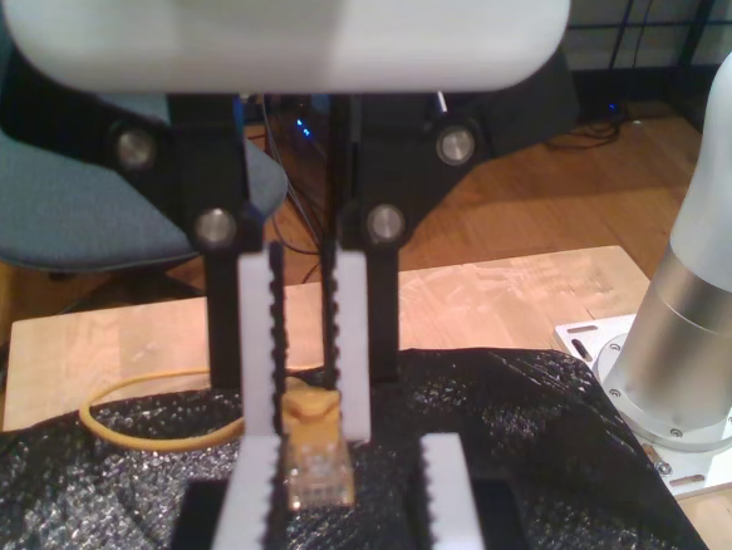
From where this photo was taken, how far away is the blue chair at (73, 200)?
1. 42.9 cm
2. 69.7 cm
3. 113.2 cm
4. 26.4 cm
3. 113.2 cm
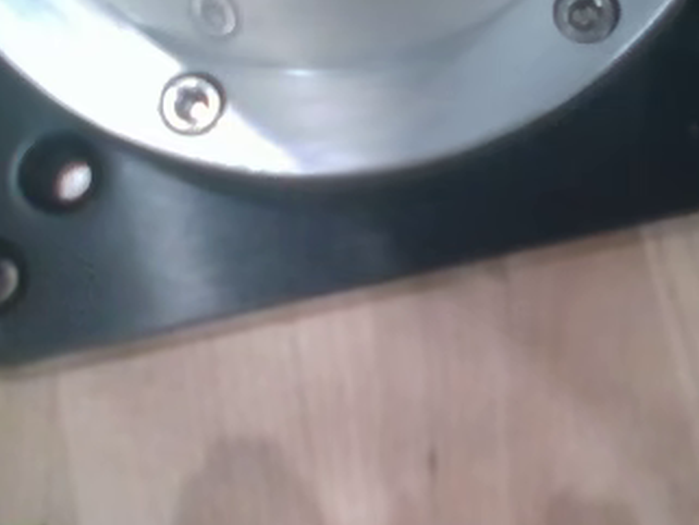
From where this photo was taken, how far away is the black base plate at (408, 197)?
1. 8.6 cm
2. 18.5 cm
2. 18.5 cm
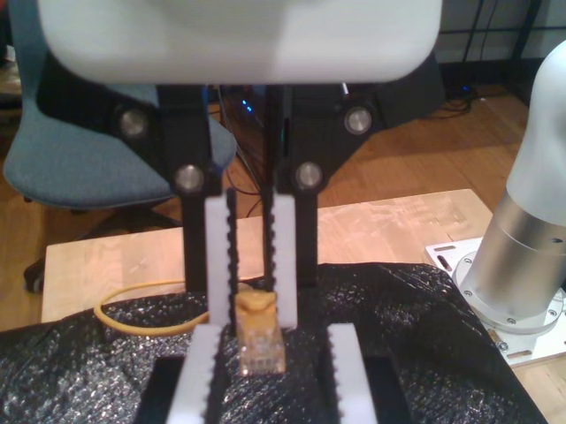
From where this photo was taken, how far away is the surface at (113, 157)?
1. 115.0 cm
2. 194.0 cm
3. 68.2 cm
1. 115.0 cm
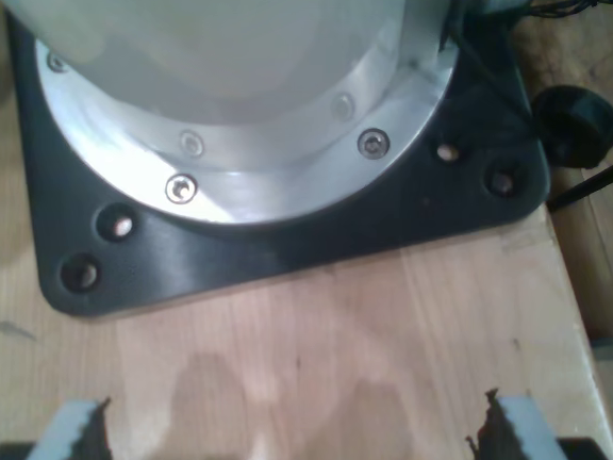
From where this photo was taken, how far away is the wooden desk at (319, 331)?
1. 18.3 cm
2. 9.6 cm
1. 18.3 cm
